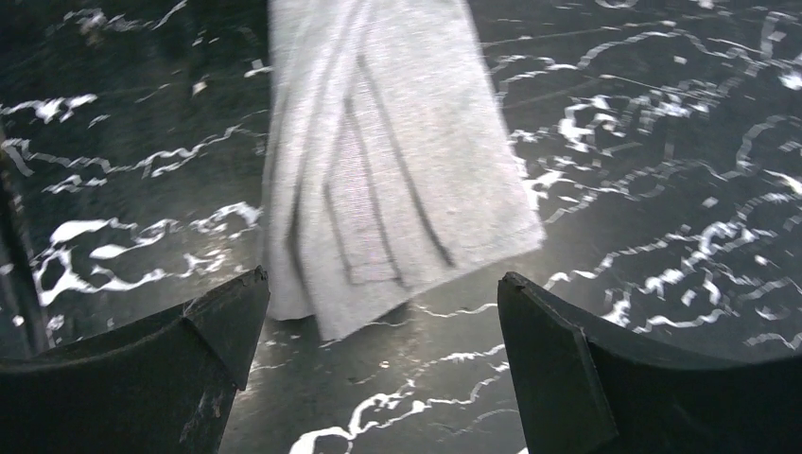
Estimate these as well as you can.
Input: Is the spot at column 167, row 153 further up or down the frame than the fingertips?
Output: Up.
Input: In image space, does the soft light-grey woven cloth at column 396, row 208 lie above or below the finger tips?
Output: Above.
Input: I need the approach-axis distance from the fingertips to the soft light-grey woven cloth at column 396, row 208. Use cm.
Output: 8
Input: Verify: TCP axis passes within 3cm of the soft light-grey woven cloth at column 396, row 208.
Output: Nope.
